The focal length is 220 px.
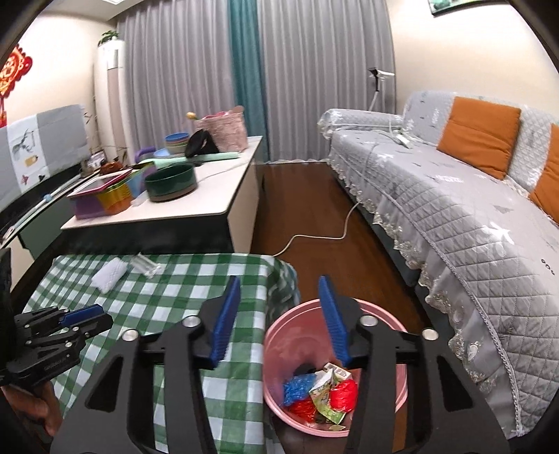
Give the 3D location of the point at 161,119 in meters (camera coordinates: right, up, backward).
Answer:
(-1.296, 1.212, -1.889)

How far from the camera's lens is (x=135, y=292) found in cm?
34.8

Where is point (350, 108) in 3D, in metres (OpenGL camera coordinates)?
(0.738, 1.253, -1.894)

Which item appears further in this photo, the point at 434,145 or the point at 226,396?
the point at 434,145

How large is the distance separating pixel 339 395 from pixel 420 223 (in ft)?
1.659

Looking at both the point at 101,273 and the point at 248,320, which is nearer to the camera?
the point at 248,320

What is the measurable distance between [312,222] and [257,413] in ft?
3.329

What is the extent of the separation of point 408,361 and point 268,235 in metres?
1.006

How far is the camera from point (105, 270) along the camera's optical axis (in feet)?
1.149

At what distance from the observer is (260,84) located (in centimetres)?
174.8

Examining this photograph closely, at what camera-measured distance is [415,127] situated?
4.191ft

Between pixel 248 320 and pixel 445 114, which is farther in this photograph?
pixel 445 114

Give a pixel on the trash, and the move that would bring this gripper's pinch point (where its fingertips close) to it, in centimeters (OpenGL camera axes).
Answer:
[321,393], offset (9.0, -31.3, -22.3)

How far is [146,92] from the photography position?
5.508 feet

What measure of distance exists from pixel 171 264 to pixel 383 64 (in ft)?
8.282

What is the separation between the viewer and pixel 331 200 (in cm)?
137.3

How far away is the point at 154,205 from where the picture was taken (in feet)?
1.498

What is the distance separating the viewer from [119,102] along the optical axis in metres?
1.361
